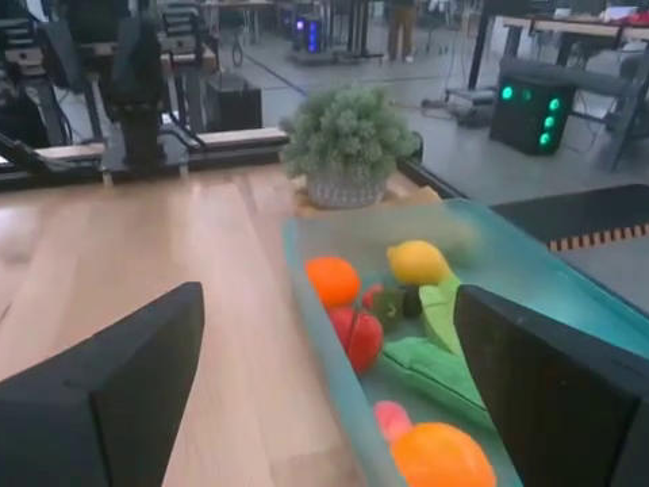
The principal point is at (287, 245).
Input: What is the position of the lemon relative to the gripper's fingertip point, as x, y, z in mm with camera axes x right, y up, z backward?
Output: (104, 0, -271)
